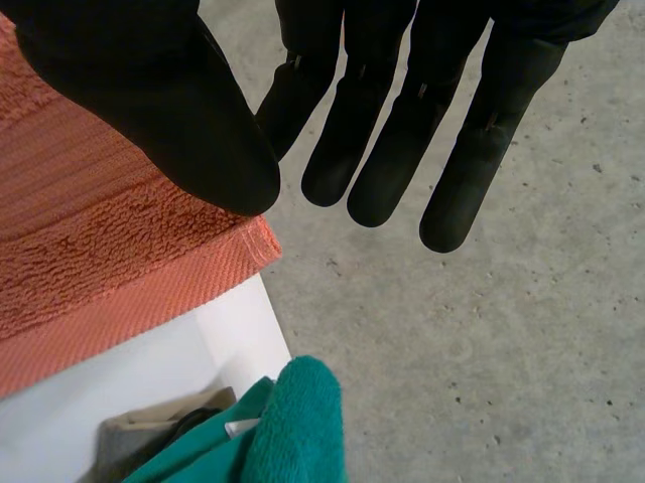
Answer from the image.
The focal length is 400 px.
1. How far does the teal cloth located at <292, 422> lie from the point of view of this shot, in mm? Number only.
222
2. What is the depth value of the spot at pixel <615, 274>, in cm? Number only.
46.1
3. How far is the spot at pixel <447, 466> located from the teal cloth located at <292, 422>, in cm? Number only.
42.7
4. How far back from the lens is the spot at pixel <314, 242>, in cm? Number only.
55.0
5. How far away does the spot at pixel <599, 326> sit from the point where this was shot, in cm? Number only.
47.2
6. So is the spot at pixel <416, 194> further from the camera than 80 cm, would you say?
no
